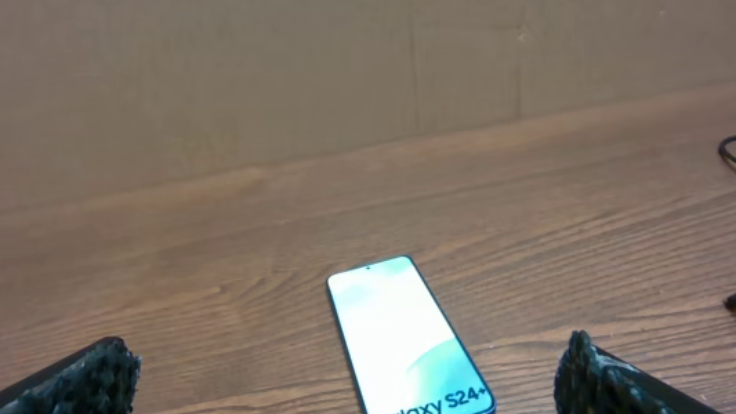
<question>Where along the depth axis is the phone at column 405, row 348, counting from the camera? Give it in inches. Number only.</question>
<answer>12.0</answer>
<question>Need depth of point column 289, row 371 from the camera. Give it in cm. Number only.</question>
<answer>31.0</answer>
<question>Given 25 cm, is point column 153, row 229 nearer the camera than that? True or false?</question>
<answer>false</answer>
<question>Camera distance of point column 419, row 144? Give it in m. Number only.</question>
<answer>0.617</answer>
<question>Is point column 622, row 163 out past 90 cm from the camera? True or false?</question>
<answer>false</answer>
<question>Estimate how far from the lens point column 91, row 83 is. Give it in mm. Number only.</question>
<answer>543</answer>
